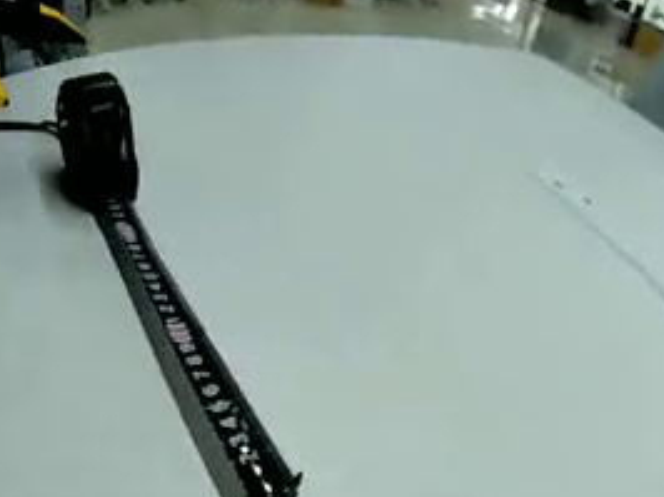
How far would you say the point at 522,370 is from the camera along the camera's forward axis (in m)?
0.282

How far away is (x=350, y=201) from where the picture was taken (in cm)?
37.6

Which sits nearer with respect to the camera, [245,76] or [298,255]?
[298,255]

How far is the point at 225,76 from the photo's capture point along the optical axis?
533 millimetres

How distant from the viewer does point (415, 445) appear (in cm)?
23.3

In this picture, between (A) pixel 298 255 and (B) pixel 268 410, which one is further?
(A) pixel 298 255

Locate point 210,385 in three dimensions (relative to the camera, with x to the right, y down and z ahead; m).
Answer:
(-0.055, 0.062, 0.231)

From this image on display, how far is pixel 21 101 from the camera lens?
49.8 centimetres

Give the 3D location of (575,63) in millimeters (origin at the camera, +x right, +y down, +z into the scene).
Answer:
(1968, -1597, 3841)

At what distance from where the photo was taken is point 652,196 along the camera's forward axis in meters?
0.521

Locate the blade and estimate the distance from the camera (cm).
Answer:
(185,355), 24.3 cm

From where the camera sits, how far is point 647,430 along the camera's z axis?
265 millimetres

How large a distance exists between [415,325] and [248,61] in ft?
1.339

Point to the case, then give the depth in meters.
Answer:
[98,136], 0.331 meters

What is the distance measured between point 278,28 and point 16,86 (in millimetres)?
2841

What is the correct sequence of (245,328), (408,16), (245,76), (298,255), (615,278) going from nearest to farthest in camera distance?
(245,328), (298,255), (615,278), (245,76), (408,16)

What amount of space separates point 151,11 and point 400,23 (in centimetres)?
173.5

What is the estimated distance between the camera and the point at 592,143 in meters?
0.584

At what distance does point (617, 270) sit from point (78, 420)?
393mm
